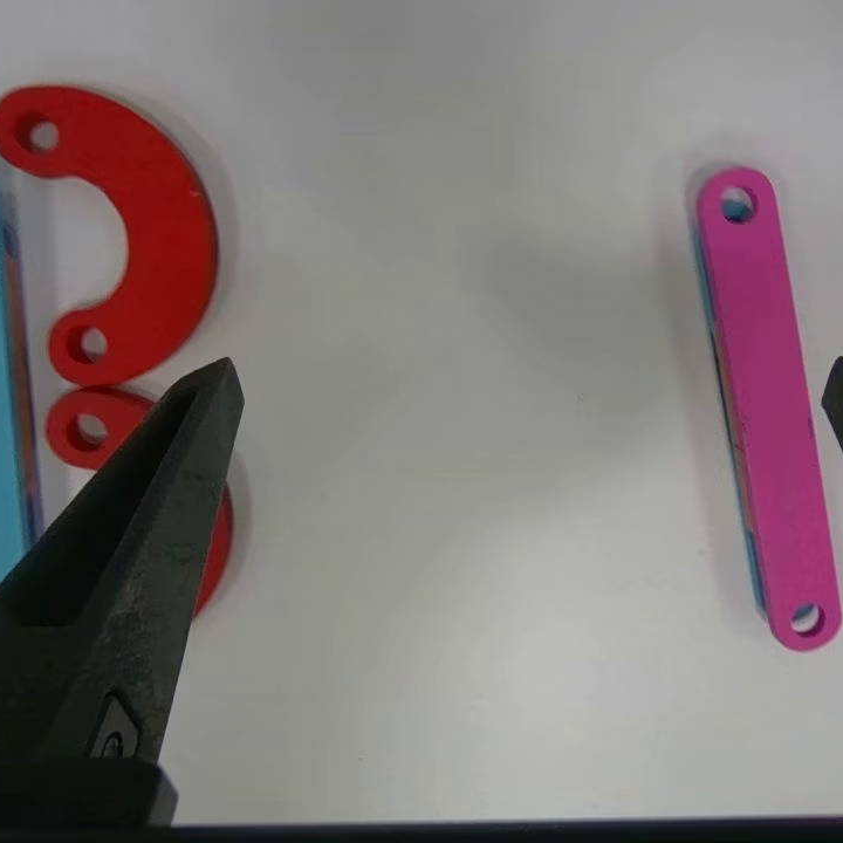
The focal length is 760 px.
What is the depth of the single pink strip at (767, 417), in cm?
20.3
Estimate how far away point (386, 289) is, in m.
0.20
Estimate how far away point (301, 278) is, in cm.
19.5
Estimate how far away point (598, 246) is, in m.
0.20
